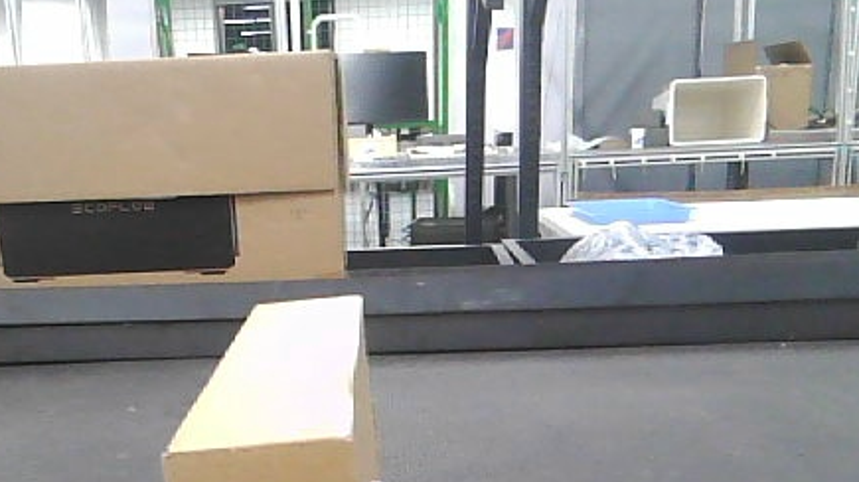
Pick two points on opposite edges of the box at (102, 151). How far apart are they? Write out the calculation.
Actual span ≈ 22.0 cm
Endpoints: (99, 65), (108, 284)
Apparent span = √((108 - 99)² + (284 - 65)²) = 219 px
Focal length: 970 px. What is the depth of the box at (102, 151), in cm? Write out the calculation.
Distance from the camera = focal length × actual span / apparent span = 970 × 22.0 / 219 = 97.4 cm
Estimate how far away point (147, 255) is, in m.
1.025
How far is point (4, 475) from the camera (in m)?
0.708
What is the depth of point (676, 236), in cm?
166.6
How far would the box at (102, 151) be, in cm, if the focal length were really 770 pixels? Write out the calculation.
Distance from the camera = focal length × actual span / apparent span = 770 × 22.0 / 219 = 77.4 cm
